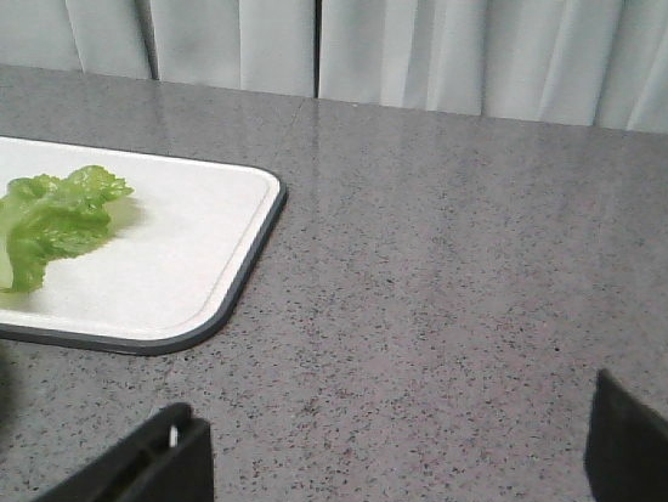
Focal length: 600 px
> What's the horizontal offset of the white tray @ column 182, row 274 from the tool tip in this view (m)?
For the white tray @ column 182, row 274: 0.144 m to the left.
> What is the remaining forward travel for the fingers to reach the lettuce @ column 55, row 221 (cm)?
Approximately 31.4 cm.
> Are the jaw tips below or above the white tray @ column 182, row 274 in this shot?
In the shot, the jaw tips are below the white tray @ column 182, row 274.
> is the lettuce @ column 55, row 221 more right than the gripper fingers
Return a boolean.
False
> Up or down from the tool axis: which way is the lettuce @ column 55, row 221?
In the gripper's own frame, the vertical direction toward the lettuce @ column 55, row 221 is down.
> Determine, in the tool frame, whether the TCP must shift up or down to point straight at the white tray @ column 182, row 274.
In the gripper's frame, pointing straight at the white tray @ column 182, row 274 requires the gripper to move down.
